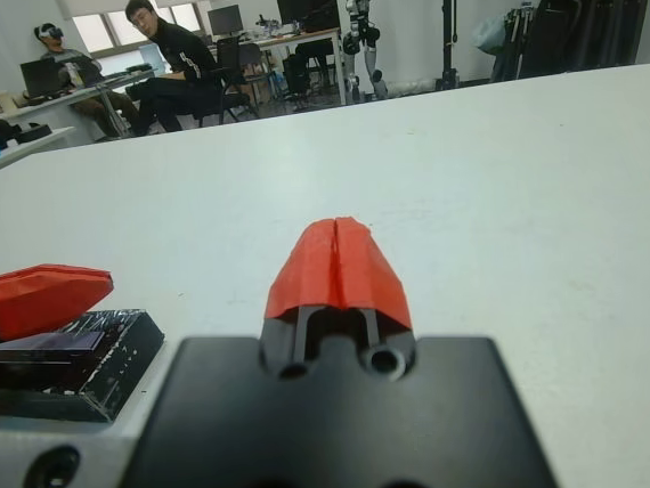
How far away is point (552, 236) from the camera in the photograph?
0.711 feet

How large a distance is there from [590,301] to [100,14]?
15.352 feet

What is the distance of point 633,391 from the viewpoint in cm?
12.7

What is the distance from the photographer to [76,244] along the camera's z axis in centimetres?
34.1

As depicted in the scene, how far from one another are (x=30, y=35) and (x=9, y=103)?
2.962 ft

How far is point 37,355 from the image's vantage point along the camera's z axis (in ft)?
0.60

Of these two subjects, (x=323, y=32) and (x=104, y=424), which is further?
(x=323, y=32)

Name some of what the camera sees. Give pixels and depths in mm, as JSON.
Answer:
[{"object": "lid", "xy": [71, 349], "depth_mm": 180}]

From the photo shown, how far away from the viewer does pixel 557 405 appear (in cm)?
12.9

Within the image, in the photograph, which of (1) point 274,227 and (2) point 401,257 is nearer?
(2) point 401,257

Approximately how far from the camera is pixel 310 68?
3545 mm

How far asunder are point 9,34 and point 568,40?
12.846 ft

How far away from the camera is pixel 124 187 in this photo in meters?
0.46

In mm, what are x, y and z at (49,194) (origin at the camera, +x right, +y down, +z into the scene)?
(-403, -72, 508)

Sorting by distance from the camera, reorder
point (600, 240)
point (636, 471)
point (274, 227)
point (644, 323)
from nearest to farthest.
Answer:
point (636, 471) < point (644, 323) < point (600, 240) < point (274, 227)

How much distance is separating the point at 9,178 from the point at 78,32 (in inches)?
146.65

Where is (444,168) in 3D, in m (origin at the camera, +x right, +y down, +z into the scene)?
(0.117, -0.074, 0.333)

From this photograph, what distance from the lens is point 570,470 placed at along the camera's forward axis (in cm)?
11.0
